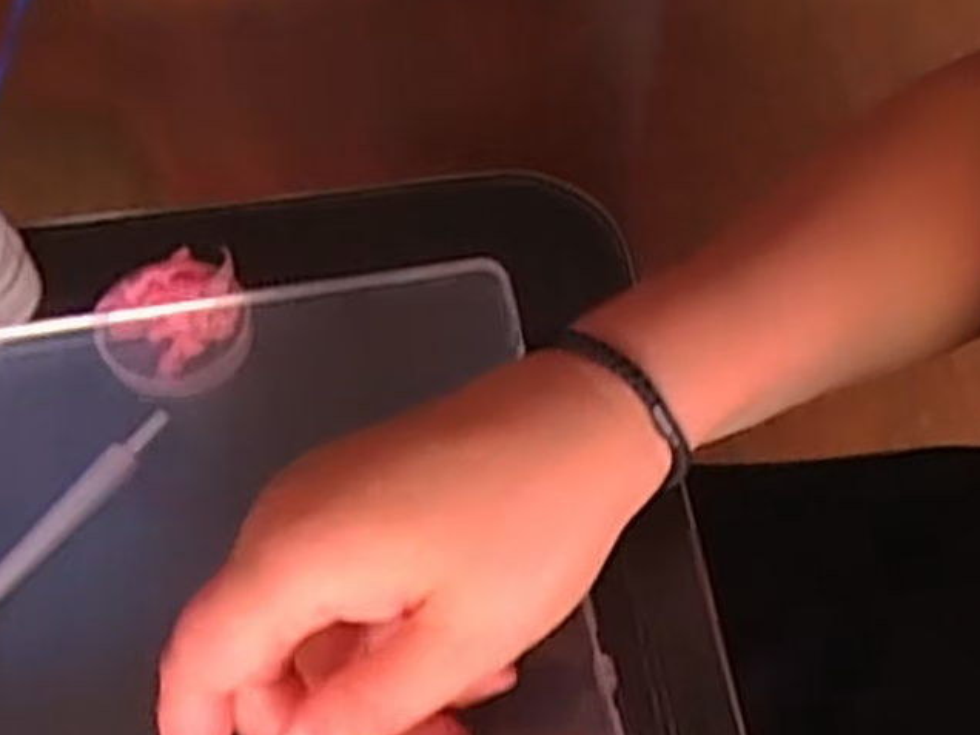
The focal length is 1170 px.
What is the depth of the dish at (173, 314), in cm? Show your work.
Endpoints: (95, 331), (252, 331)
Real span ≈ 5.5 cm
Span in the image = 252 − 95 = 157 px
Depth = focal length × real span ÷ span in the image = 1170 × 5.5 ÷ 157 = 41.0 cm
